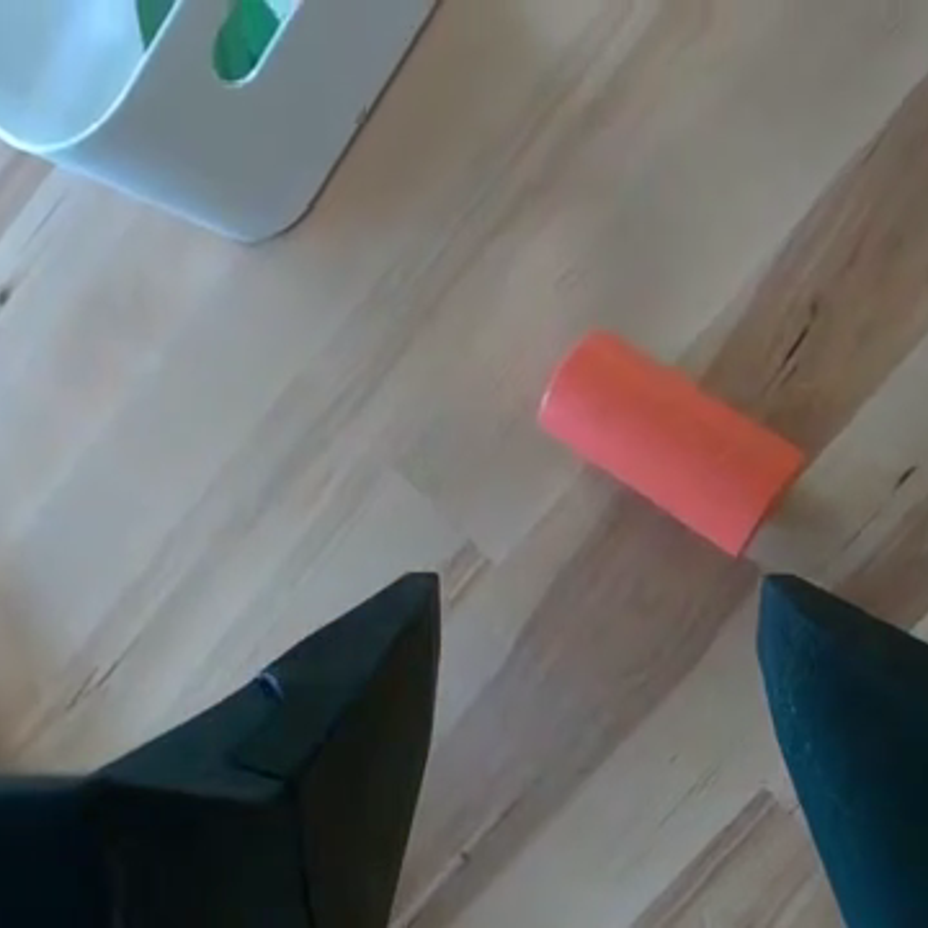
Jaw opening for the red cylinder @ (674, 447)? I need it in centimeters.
2.9 cm.
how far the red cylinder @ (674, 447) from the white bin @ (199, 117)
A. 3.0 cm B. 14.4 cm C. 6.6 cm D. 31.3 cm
B. 14.4 cm
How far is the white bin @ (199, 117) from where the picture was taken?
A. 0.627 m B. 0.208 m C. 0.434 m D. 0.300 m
B. 0.208 m
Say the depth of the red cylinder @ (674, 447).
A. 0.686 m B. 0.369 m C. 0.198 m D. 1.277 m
C. 0.198 m
